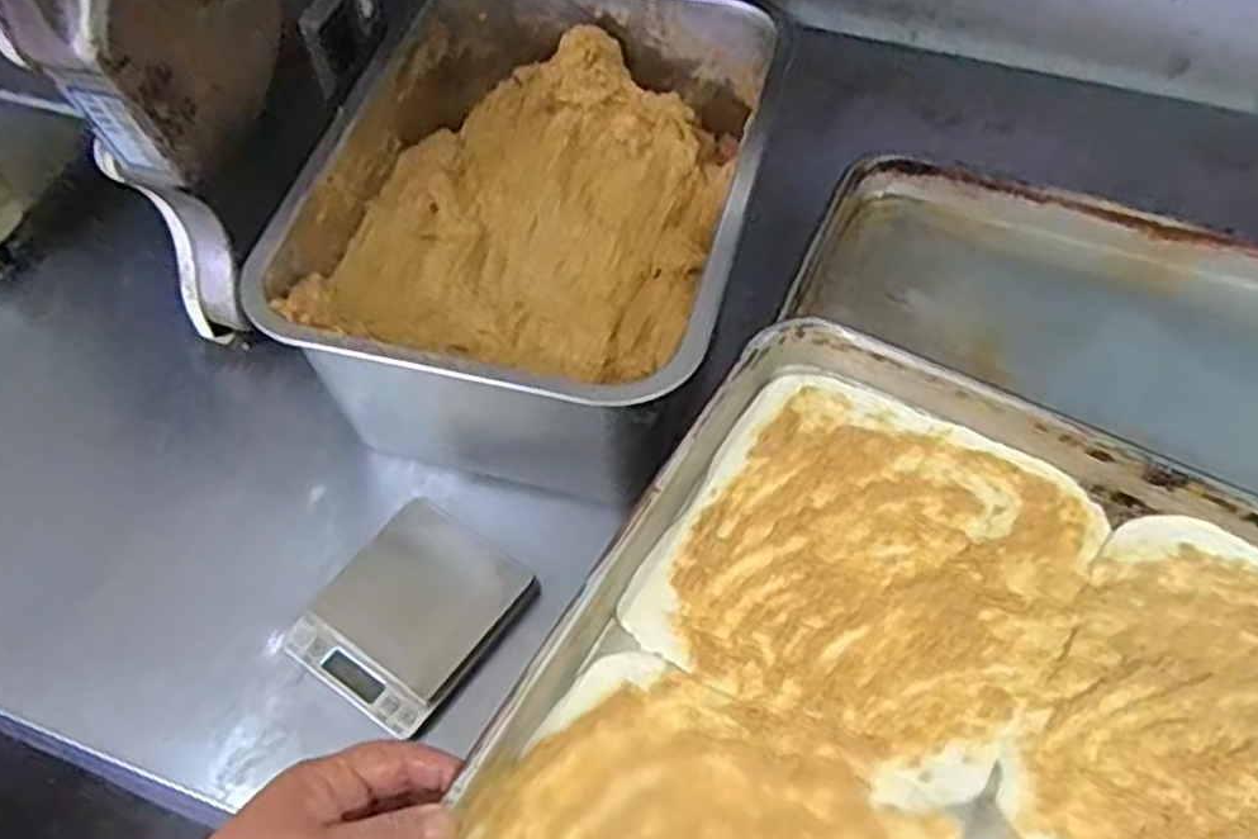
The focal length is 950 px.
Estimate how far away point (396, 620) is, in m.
0.567
